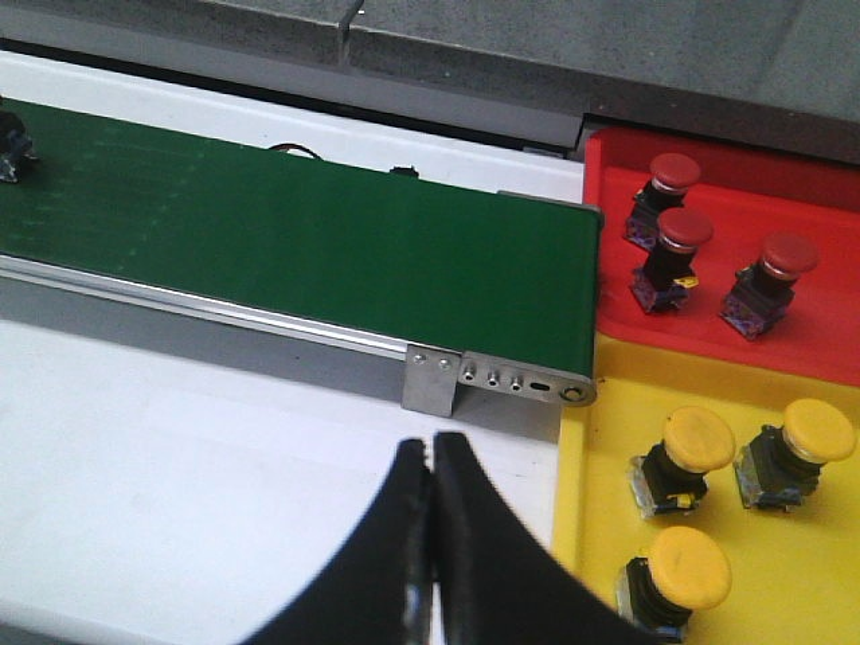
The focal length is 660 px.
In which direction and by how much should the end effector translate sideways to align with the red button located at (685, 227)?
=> 17.4 cm to the right
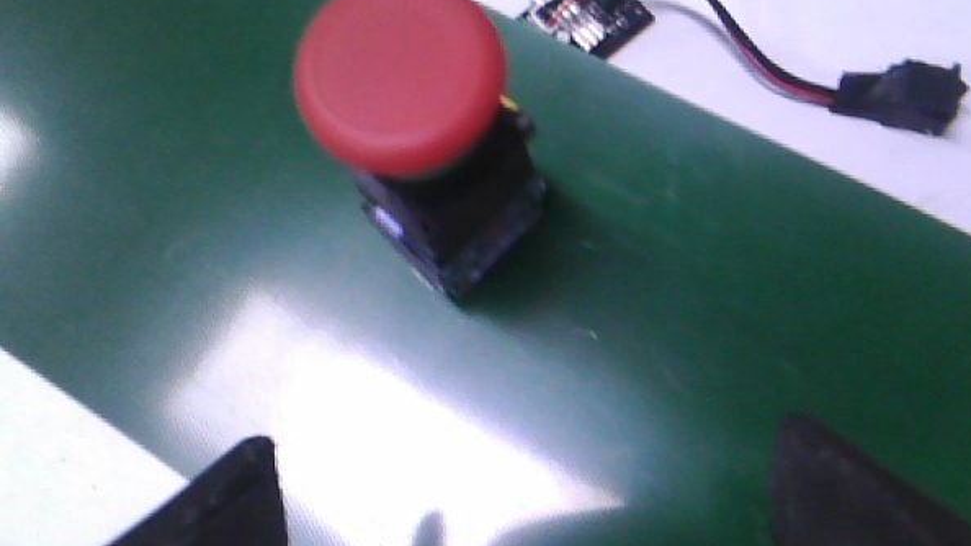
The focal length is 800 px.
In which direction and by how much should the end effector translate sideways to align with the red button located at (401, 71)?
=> 2.2 cm to the left
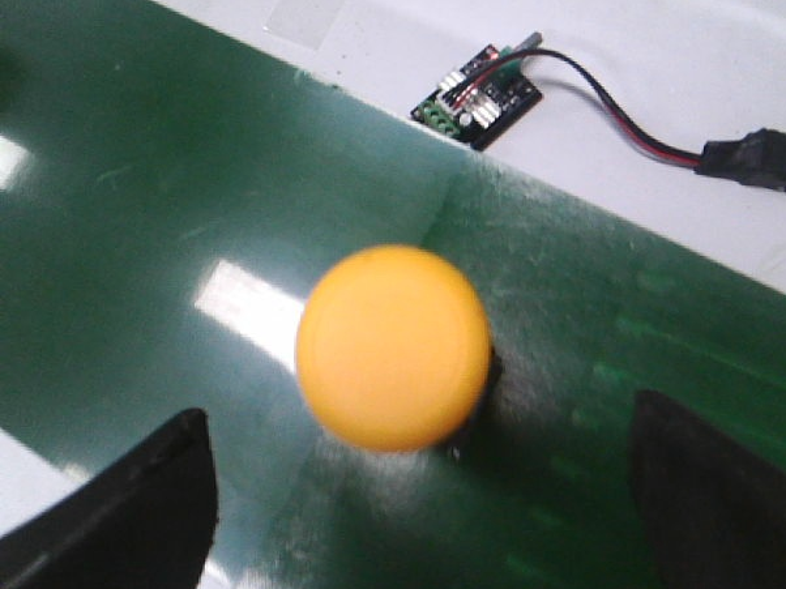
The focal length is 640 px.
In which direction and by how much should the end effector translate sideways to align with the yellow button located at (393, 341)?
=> 0.7 cm to the left
